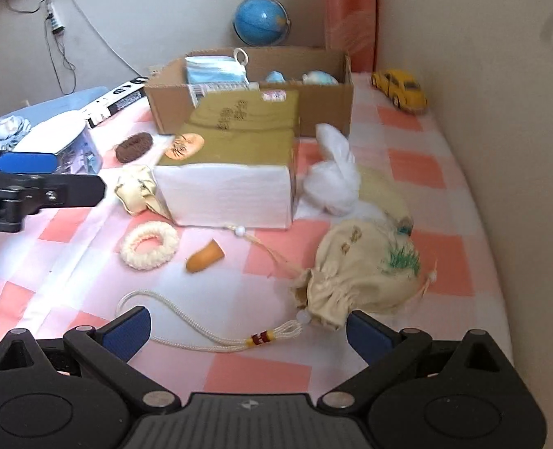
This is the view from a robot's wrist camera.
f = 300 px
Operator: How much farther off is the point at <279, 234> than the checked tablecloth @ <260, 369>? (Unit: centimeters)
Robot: 7.1
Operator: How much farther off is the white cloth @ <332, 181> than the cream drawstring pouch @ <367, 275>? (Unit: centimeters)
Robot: 5.8
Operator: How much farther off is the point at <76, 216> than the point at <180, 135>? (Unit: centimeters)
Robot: 3.4
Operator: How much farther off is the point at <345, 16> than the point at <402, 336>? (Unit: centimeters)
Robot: 60.5
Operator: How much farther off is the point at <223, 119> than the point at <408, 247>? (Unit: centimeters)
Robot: 5.6
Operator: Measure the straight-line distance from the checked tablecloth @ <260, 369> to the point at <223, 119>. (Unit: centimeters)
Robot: 18.6
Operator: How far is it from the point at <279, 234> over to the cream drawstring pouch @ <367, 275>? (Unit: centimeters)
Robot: 8.3
